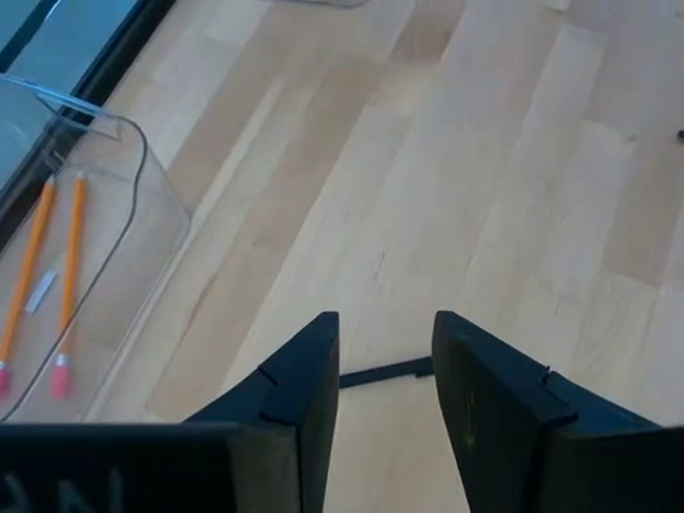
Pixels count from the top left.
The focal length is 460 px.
(1) Check which of the spot at pixel x=94, y=208 and the spot at pixel x=264, y=405 is farther from the camera.
Solution: spot at pixel x=94, y=208
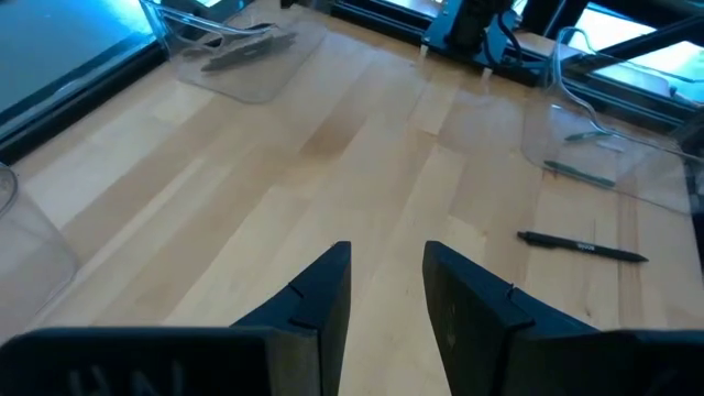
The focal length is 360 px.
(2) Check which of the spot at pixel x=491, y=165 and the spot at pixel x=209, y=195 is farther from the camera.
Solution: spot at pixel x=491, y=165
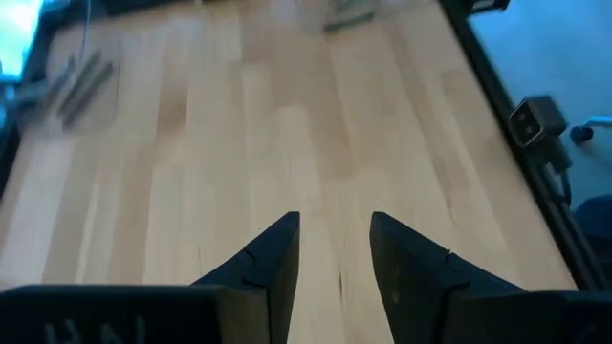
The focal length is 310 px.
(3) Check which of the spot at pixel x=392, y=283 and the spot at pixel x=336, y=311 is farther from the camera.
Solution: spot at pixel x=336, y=311
